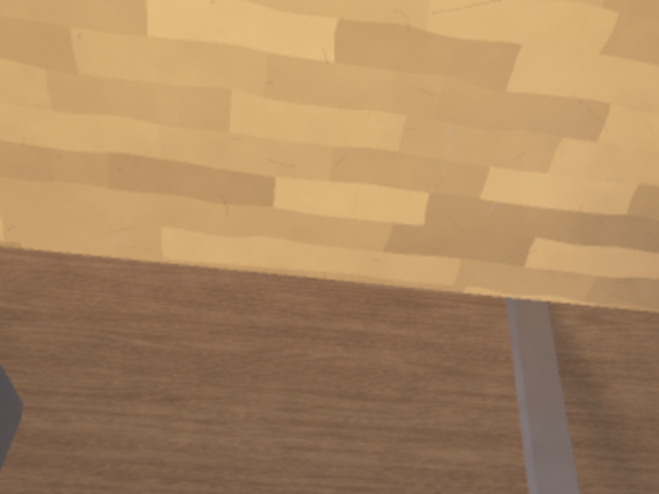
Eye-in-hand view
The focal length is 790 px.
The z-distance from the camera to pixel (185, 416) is 88.0 inches.
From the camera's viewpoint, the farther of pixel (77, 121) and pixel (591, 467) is pixel (591, 467).
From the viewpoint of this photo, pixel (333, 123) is 18.6 inches away.
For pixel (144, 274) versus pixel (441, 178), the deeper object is pixel (144, 274).
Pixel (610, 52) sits 16.5 inches from the camera.
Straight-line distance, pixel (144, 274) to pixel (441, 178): 54.7 inches.
